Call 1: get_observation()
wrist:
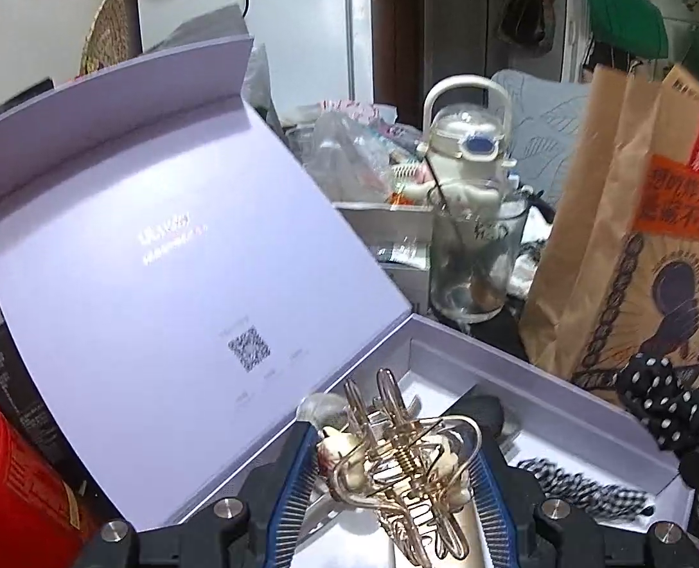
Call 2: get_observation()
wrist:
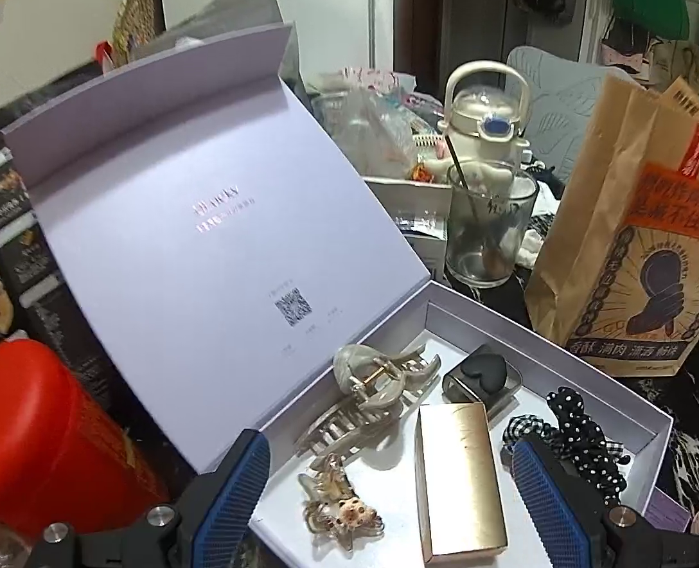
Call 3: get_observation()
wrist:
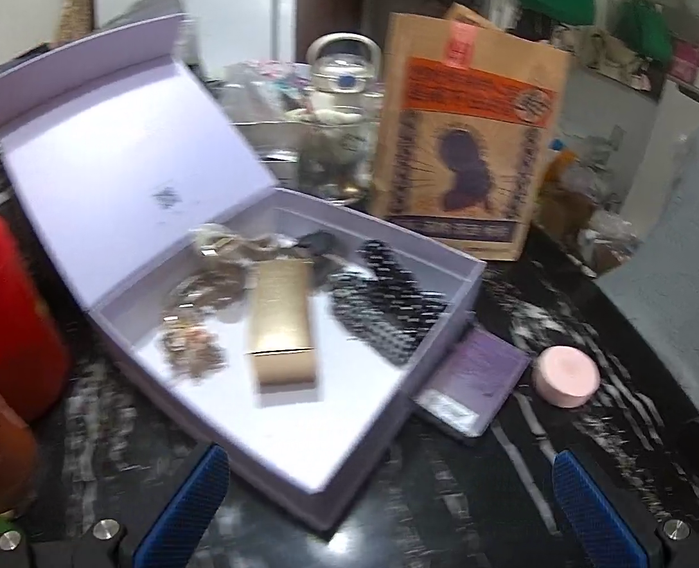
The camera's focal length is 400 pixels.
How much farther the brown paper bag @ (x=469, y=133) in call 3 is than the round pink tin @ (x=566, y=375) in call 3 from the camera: 5.5 cm.
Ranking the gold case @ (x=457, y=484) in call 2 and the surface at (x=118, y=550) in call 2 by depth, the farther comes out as the gold case @ (x=457, y=484) in call 2.
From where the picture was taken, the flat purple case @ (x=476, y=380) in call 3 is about 26.4 cm away.
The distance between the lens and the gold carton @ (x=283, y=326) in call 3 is 26.8 cm.
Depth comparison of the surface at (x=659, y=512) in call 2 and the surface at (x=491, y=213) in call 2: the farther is the surface at (x=491, y=213) in call 2.
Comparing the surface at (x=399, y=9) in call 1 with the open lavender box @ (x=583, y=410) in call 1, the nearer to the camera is the open lavender box @ (x=583, y=410) in call 1.
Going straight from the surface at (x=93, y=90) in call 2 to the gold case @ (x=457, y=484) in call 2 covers 32.6 cm.
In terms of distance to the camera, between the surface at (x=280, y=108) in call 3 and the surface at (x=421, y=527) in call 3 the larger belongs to the surface at (x=280, y=108) in call 3.
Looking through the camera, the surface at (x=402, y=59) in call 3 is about 27.5 cm away.
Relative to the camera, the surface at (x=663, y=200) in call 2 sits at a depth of 18.2 cm.
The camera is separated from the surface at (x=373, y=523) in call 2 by 21.1 cm.
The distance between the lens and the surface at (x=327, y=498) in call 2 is 21.0 cm.
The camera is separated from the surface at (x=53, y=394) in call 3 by 24.9 cm.
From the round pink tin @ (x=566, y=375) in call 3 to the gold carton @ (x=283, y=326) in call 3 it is 21.4 cm.
